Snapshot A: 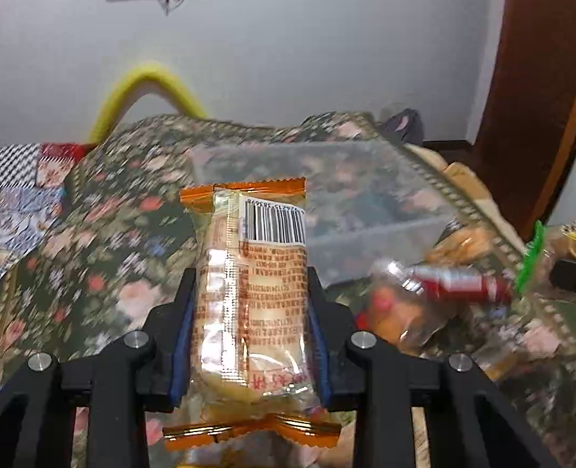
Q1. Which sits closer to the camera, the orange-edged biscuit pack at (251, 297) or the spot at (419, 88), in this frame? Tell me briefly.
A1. The orange-edged biscuit pack at (251, 297), I think.

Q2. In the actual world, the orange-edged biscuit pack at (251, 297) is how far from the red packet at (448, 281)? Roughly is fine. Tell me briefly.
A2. It's about 193 mm.

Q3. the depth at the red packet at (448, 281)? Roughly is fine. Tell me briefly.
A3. 233 mm.

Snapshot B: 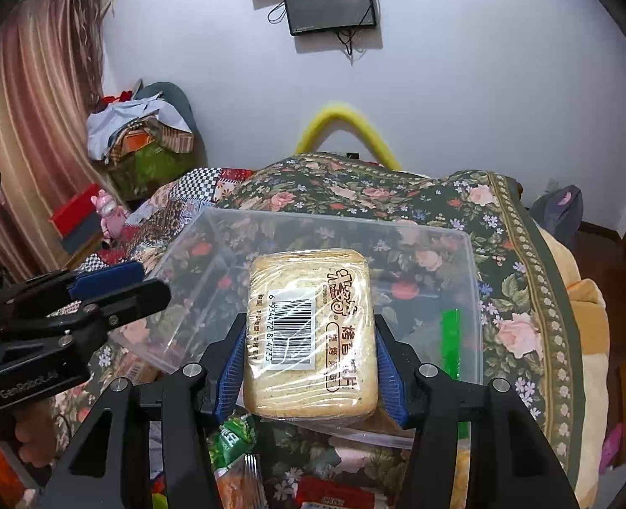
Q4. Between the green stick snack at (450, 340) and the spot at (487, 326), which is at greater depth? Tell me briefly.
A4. The spot at (487, 326) is further.

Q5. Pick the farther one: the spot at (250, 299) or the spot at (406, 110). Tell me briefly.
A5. The spot at (406, 110) is the farther one.

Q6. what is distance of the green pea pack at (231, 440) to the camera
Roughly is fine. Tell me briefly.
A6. Looks like 123 mm.

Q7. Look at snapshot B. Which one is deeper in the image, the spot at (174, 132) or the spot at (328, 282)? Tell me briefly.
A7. The spot at (174, 132) is the farther one.

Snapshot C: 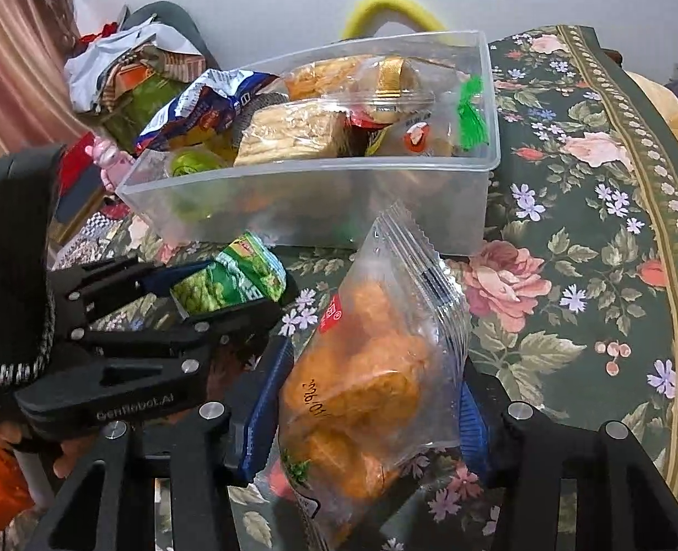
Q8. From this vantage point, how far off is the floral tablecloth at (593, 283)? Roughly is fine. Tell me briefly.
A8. 136 mm from the camera.

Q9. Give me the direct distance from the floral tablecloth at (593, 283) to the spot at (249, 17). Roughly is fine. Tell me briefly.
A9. About 1643 mm, straight-line.

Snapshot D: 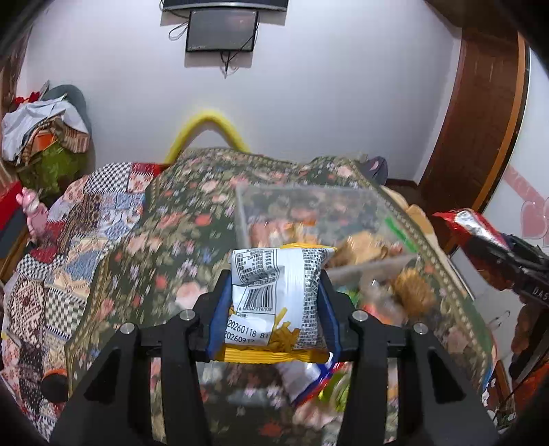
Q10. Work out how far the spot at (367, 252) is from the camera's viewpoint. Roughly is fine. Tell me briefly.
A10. The depth is 248 mm.

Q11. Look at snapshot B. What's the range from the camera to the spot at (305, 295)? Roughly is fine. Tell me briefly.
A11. It's roughly 105 mm from the lens.

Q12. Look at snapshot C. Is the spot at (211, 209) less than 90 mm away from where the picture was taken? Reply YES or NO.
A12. NO

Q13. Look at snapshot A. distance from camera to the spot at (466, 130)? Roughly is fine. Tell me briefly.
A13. It's roughly 2100 mm from the lens.

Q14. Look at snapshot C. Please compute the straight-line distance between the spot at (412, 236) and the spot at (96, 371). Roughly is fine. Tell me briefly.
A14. About 124 mm apart.

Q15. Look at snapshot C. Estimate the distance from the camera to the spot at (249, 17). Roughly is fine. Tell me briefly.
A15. The camera is 1169 mm from the spot at (249, 17).

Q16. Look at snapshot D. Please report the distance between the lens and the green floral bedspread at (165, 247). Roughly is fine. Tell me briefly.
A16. Somewhere near 296 mm.

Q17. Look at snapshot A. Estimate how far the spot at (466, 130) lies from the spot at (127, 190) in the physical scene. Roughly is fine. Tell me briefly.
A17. It comes to 2390 mm.

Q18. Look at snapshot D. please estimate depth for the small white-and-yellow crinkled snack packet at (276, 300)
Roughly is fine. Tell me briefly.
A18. 98 mm from the camera.

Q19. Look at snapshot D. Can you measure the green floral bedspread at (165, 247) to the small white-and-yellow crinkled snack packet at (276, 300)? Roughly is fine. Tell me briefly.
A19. I get 263 mm.

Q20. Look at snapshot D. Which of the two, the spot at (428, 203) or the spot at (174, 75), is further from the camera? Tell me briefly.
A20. The spot at (428, 203) is further away.

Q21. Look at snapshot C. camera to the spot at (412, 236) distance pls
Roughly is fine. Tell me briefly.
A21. Its depth is about 101 mm.

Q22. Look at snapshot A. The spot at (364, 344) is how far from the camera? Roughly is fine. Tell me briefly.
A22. I'd estimate 81 mm.

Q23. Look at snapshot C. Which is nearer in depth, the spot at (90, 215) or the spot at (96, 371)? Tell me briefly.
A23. the spot at (96, 371)

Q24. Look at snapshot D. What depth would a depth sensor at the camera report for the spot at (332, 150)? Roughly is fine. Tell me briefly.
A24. The depth is 1570 mm.

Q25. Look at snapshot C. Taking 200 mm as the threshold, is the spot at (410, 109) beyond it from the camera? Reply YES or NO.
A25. NO

